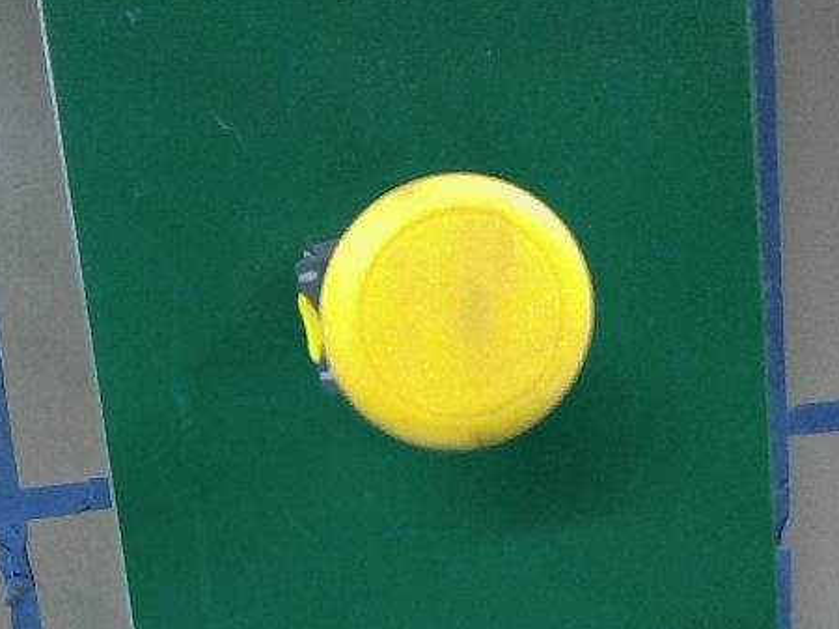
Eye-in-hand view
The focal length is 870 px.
- Judging by the image, how wide do you think the yellow button seen at (457, 288) is? A rough figure will do. Use a full sentence.
- The yellow button seen at (457, 288) measures 44 mm across.
